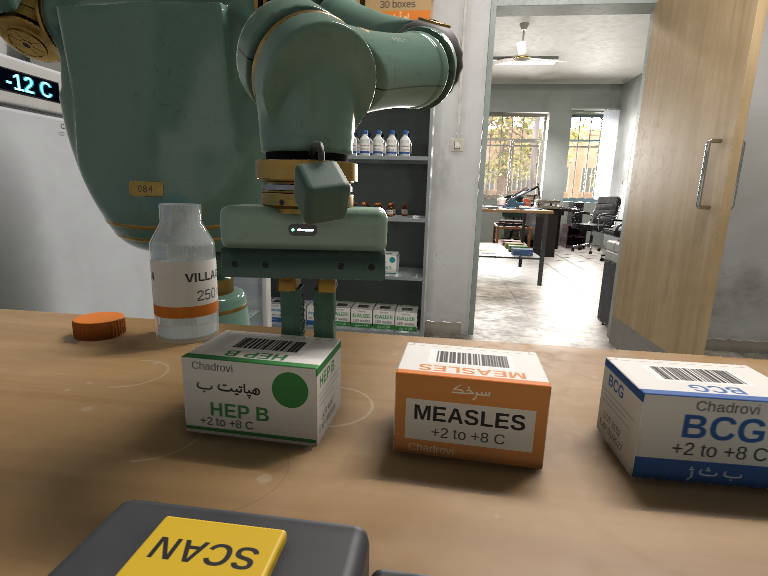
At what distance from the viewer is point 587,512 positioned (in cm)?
22.1

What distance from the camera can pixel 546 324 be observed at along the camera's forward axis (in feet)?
11.242

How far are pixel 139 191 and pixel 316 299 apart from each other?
564 millimetres

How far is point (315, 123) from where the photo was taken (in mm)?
281

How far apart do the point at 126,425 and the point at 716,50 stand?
262.0 cm

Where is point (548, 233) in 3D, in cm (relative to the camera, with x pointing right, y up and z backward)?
(258.5, 85.6, -712.5)

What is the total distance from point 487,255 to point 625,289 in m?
2.201

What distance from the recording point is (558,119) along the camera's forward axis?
8.583 metres

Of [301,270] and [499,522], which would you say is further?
[301,270]

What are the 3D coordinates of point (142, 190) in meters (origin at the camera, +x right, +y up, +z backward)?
(-0.392, 0.158, -0.736)

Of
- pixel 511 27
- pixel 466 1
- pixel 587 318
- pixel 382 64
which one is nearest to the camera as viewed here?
pixel 382 64

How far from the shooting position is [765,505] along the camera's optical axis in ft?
0.752

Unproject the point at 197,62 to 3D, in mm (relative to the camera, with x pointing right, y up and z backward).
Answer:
(-290, 351, -705)

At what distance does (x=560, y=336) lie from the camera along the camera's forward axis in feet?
10.315

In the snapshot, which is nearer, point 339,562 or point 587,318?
point 339,562

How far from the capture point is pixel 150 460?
0.828 ft

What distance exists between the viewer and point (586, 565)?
189 millimetres

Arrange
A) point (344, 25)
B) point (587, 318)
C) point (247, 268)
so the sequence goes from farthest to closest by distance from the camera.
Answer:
1. point (587, 318)
2. point (247, 268)
3. point (344, 25)

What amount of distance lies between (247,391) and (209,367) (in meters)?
0.027

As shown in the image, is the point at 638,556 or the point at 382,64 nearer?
the point at 638,556

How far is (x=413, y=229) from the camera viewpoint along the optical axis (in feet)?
9.906

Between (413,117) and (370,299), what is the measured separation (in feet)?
4.027

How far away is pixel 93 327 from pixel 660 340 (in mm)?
2581
